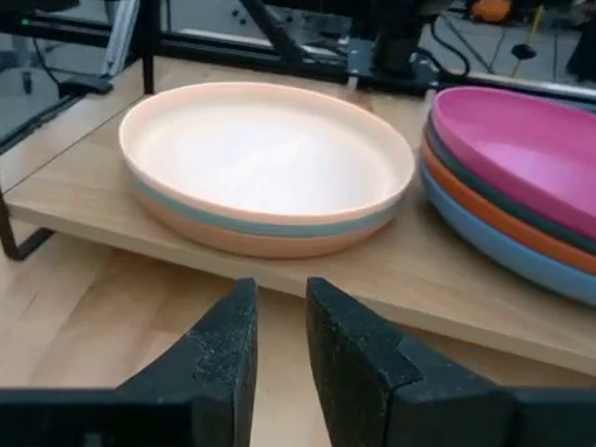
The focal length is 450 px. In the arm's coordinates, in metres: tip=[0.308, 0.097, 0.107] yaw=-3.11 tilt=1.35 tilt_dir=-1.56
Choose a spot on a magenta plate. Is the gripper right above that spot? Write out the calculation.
Magenta plate: at (576, 167)
Where the gripper would land: below the picture
Offset right in the picture: about 0.213 m
Offset up in the picture: about 0.177 m
Picture right, in the arm's axes = (cos(yaw), sin(yaw)) = (cos(-3.11), sin(-3.11)) = (-1.000, -0.032)
Picture up, in the arm's axes = (-sin(yaw), cos(yaw)) = (0.032, -1.000)
Move = offset right * picture right + offset up * picture up = 0.213 * (-1.000, -0.032) + 0.177 * (0.032, -1.000) = (-0.207, -0.184) m
New position = tip + move = (0.308, 0.097) + (-0.207, -0.184) = (0.101, -0.087) m
Length of the move = sqrt((-0.207)^2 + (-0.184)^2) = 0.277 m
Lined up (within 0.02 m)? 0.277 >= 0.02, so no
